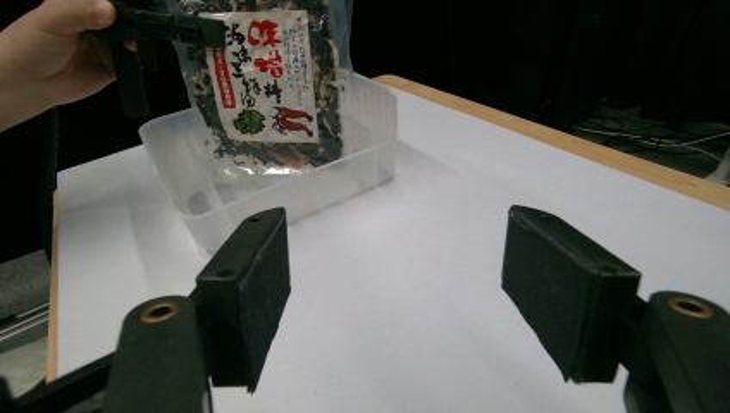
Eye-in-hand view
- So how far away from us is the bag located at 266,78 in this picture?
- around 350 millimetres
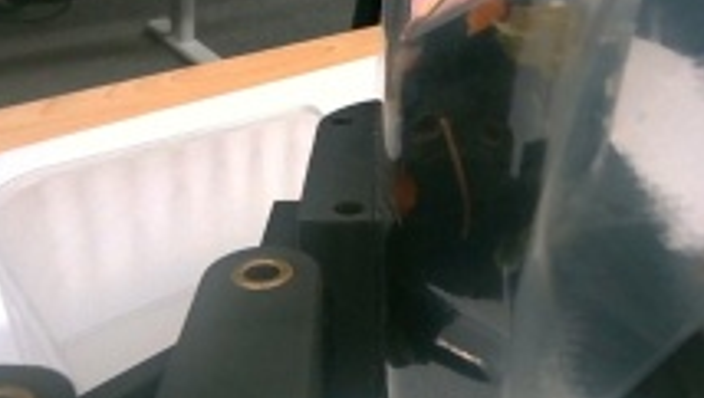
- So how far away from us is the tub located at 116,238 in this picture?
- around 229 millimetres
